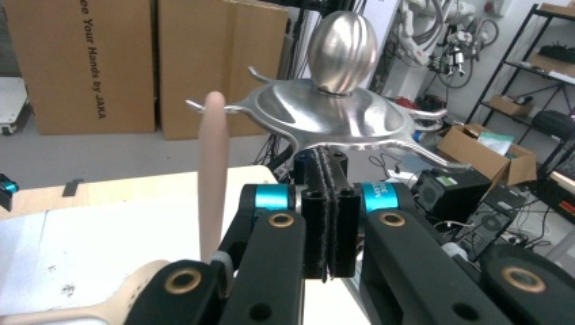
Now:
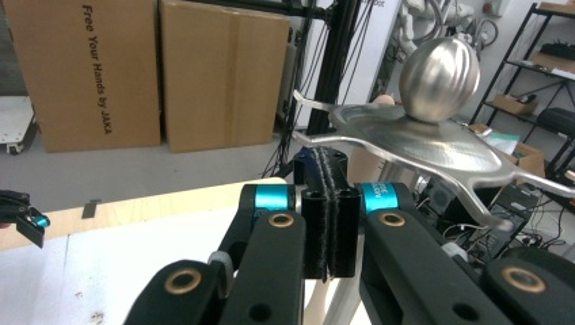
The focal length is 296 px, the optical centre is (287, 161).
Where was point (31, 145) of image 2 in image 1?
[25, 127]
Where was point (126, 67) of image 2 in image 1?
[122, 51]
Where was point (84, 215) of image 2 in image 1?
[65, 194]
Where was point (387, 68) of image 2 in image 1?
[386, 64]
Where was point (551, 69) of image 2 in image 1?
[548, 72]
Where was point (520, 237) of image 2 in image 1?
[506, 236]
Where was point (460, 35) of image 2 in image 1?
[460, 34]
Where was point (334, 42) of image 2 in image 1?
hidden
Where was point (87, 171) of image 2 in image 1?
[80, 154]
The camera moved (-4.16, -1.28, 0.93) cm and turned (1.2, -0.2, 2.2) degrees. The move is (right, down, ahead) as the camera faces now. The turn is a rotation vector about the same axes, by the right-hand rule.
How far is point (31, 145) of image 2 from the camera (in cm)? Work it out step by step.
In image 1: (25, 127)
Lens distortion: small
With the camera's turn undone = (25, 127) rotated by (-1.2, 0.2, -2.2) degrees = (26, 143)
Disparity in x = 26 − 31 = -5 px, too small to triangulate
Depth ≈ 174.0 cm
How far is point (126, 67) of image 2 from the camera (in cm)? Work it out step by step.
In image 1: (122, 51)
Lens distortion: small
With the camera's turn undone = (122, 51) rotated by (-1.2, 0.2, -2.2) degrees = (121, 65)
Disparity in x = 121 − 126 = -5 px, too small to triangulate
Depth ≈ 162.1 cm
